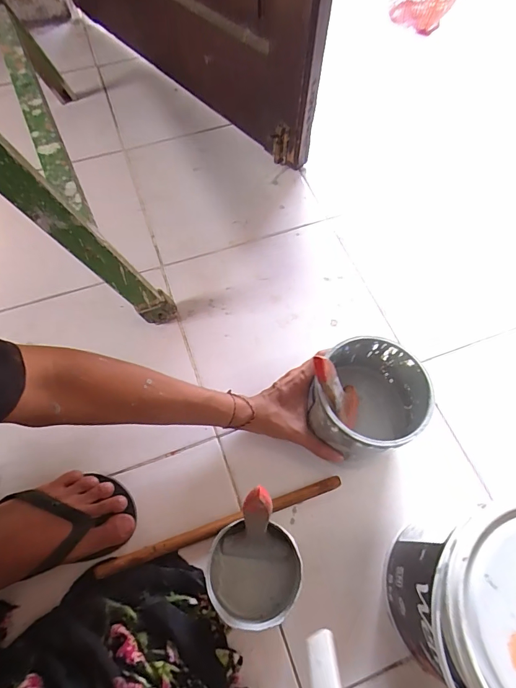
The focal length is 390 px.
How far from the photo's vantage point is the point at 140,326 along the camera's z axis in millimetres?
603

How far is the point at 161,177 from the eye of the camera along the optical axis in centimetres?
71.1

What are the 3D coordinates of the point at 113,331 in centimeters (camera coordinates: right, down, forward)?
(-22.3, -2.0, 60.6)

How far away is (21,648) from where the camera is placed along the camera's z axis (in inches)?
16.04

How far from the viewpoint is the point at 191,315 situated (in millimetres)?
604

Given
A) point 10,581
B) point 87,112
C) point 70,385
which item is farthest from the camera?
point 87,112

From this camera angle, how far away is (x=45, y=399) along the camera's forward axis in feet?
1.16

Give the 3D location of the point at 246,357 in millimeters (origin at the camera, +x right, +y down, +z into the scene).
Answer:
(-16, 20, 579)

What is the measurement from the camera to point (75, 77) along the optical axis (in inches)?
31.20

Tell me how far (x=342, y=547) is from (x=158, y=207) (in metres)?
0.58

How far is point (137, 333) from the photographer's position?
1.974ft

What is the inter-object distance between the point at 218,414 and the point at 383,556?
0.26 meters

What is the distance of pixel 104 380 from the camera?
385mm

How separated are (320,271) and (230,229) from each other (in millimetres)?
171

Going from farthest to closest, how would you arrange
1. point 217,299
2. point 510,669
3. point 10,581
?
point 217,299 > point 10,581 > point 510,669

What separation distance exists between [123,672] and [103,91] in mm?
968

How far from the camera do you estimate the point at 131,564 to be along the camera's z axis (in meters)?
0.45

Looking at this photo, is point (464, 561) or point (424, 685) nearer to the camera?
point (464, 561)

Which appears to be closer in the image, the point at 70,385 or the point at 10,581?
the point at 70,385

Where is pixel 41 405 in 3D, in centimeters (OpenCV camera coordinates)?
(-19.5, 5.5, 35.2)

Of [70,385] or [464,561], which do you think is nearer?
[464,561]

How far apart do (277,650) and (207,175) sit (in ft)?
2.34

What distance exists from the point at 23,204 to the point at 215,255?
1.062 ft
